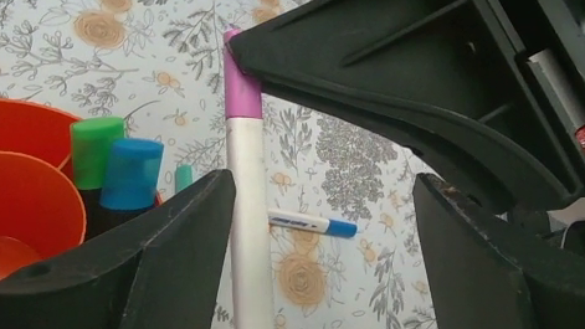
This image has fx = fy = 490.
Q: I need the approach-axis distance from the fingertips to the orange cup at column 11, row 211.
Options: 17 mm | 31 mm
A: 31 mm
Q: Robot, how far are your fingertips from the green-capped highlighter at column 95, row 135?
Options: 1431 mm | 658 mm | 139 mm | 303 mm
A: 139 mm
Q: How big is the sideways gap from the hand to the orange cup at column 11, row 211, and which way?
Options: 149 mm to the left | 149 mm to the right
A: 149 mm to the left
